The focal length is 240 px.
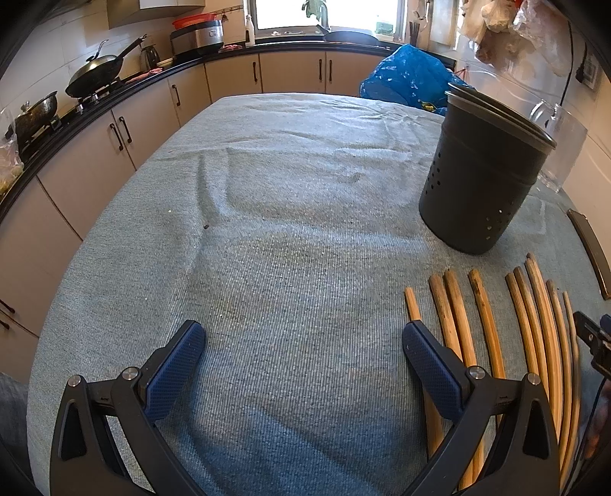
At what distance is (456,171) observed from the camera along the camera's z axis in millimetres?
114

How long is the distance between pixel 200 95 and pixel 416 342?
152.3 centimetres

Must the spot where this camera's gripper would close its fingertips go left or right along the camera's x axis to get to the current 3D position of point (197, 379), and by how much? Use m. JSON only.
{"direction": "left", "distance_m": 0.052}

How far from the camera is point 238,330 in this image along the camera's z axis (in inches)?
4.41

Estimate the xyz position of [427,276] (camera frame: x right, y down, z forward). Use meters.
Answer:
(0.075, 0.013, 0.130)

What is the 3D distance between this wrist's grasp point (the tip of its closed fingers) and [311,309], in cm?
1.3

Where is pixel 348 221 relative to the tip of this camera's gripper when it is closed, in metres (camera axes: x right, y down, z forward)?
(0.030, -0.058, 0.028)

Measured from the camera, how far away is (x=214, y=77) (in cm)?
103.3

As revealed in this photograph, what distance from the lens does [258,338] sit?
0.361 feet

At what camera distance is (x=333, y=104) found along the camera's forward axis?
0.995 ft

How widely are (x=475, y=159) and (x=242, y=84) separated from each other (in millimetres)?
1438

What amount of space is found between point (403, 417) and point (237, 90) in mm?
1541

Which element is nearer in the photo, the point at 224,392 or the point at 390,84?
the point at 224,392

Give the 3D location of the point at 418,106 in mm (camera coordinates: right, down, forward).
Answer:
(332, -431, 524)

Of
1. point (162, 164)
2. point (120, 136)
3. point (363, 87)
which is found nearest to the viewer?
point (162, 164)

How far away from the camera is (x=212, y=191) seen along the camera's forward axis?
0.583 feet

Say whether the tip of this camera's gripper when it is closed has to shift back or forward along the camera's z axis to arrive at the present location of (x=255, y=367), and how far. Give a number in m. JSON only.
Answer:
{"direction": "back", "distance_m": 0.029}

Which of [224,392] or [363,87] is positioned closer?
[224,392]

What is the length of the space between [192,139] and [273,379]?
28.0cm

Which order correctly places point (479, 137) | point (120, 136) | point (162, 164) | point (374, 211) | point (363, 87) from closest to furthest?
point (479, 137)
point (374, 211)
point (162, 164)
point (363, 87)
point (120, 136)

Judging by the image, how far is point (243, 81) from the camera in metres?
1.062

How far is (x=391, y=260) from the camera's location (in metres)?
0.137

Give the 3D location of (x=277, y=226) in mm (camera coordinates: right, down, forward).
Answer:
(-18, -18, 154)

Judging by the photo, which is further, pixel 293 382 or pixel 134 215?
pixel 134 215

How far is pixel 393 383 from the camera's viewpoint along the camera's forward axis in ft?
0.313

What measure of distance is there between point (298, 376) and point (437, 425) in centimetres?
7.3

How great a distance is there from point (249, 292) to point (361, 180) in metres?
0.128
